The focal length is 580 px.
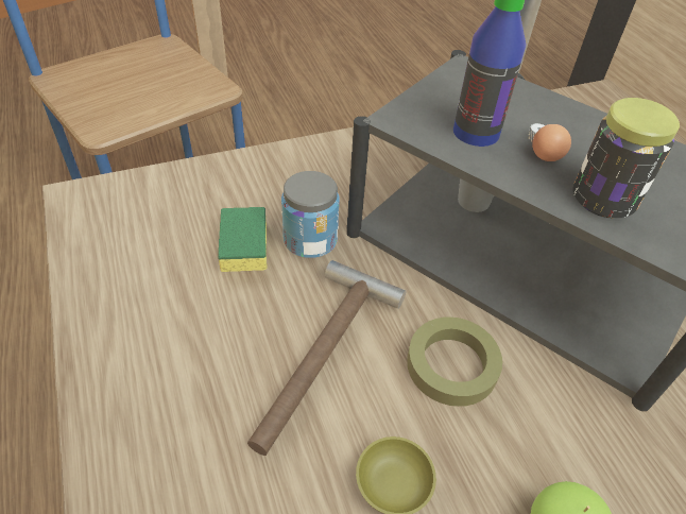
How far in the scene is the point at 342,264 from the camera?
0.796m

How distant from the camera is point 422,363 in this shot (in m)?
0.695

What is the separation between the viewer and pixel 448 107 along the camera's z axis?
0.757 metres

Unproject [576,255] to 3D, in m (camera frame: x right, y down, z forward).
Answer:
(0.339, -0.002, 0.844)

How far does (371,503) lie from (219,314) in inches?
12.29

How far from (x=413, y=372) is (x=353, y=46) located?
2290mm

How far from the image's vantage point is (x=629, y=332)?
75.3 cm

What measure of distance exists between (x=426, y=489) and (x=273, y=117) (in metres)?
1.888

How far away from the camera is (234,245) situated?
2.631 feet

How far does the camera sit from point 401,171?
3.208 ft

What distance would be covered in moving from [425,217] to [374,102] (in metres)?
1.604

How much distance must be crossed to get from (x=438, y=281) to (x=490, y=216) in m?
0.158

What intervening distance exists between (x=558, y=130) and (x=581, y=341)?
10.69 inches

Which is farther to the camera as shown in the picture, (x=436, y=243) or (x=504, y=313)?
(x=436, y=243)

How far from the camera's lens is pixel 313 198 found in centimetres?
76.8

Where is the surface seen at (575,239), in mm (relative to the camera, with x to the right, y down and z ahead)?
(347, -26, 867)

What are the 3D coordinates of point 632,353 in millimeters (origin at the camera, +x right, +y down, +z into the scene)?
(365, 121, 732)

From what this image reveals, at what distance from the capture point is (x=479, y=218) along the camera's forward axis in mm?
889

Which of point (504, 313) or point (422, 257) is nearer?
point (504, 313)

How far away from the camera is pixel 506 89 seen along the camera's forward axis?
25.58 inches
